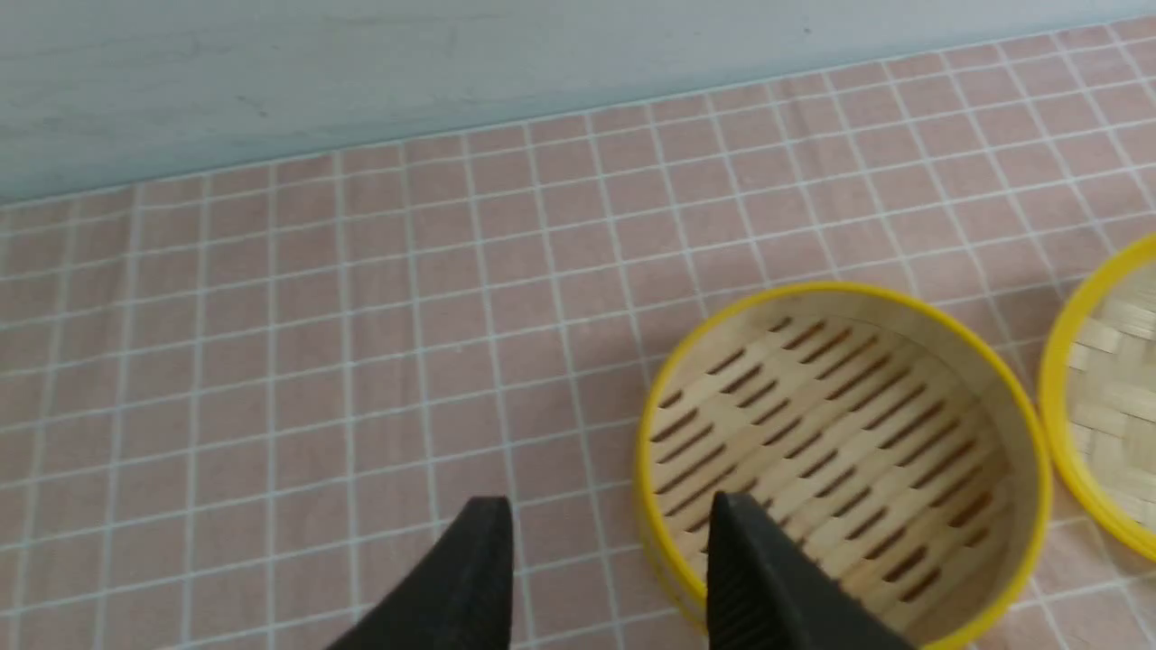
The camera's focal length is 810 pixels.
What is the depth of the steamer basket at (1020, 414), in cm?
43.7
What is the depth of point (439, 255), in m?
0.580
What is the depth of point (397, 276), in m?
0.573
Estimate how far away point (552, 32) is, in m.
0.584
